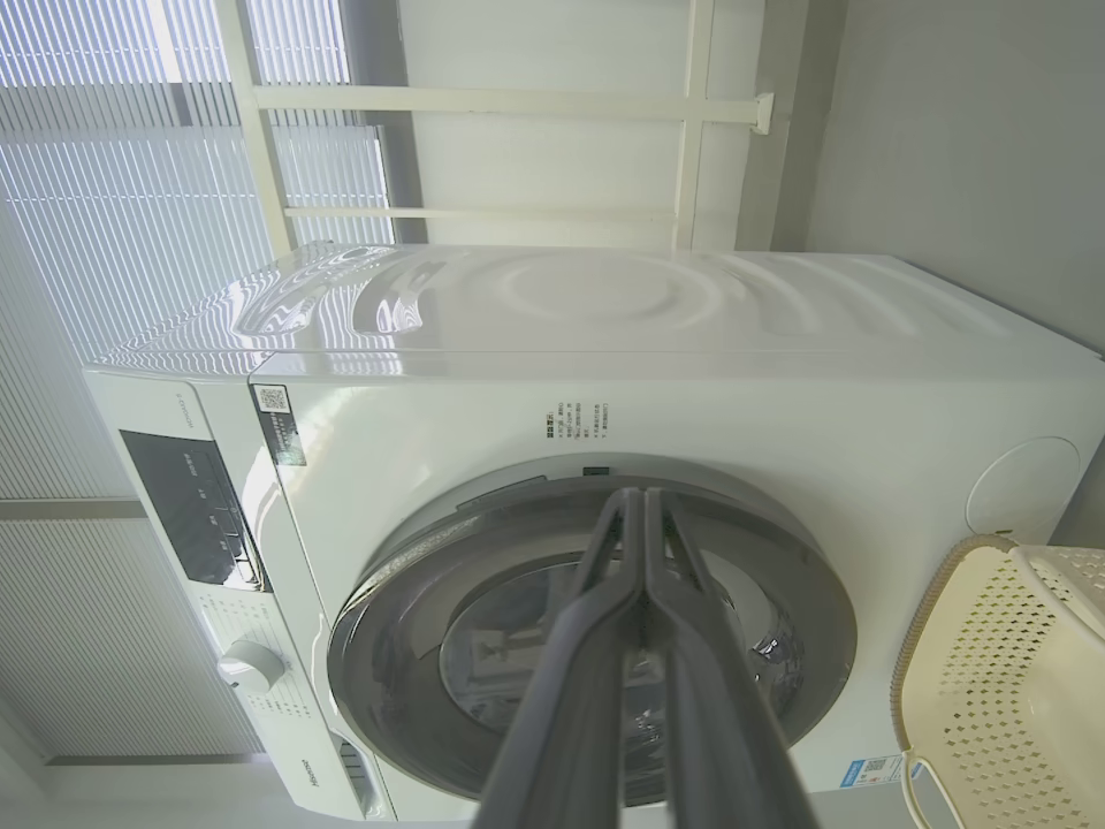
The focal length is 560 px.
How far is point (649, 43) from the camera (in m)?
0.972
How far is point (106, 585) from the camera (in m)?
1.427
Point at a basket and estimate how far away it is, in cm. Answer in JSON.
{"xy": [1086, 700], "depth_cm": 49.6}
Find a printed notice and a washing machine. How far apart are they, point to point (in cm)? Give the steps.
Printed notice: at (579, 418), depth ≈ 40.2 cm
Washing machine: at (385, 421), depth ≈ 39.4 cm
Offset in the image plane ≈ 13.6 cm
Depth offset = 40.2 - 39.4 = 0.8 cm
Total distance = sqrt(offset in the image plane^2 + depth offset^2) = sqrt(13.6^2 + 0.8^2) = 13.6 cm
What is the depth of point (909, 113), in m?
0.745
